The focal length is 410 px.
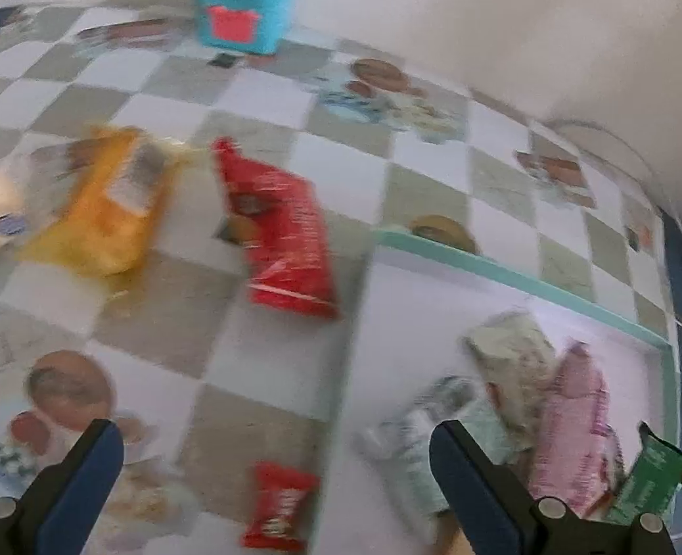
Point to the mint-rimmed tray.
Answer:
[525,273]

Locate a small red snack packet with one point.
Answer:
(279, 506)

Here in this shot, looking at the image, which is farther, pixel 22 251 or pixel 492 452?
pixel 492 452

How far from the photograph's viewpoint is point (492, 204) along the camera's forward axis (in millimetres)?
297

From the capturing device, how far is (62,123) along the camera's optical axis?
0.758 ft

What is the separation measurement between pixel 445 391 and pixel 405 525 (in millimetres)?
73

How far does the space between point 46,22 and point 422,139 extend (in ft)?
1.325

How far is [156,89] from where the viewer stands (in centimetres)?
26.5

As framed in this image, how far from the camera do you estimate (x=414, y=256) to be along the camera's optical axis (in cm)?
23.1

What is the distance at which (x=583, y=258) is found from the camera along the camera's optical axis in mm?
307

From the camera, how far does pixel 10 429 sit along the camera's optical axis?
14.3 centimetres

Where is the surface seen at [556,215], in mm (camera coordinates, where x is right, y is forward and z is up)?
(192, 319, 57)

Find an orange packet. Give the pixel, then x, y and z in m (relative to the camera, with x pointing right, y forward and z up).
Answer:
[112,210], at (-0.108, 0.169, 0.034)

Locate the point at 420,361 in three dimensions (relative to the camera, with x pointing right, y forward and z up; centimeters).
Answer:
(4.5, 21.9, -4.6)

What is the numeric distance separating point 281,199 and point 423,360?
0.386 feet

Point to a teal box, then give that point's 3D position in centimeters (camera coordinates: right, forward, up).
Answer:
[246,6], at (-6.3, 25.9, 21.4)

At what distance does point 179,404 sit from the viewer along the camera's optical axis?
7.00 inches

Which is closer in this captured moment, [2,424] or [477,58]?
[2,424]

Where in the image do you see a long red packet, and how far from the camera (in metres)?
[282,237], 0.167 metres

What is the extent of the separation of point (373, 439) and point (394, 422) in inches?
0.50

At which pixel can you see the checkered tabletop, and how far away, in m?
(177, 315), 0.197 m

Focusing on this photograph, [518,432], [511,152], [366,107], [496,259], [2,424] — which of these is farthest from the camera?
[511,152]

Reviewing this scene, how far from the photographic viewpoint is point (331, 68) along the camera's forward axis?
0.322 metres
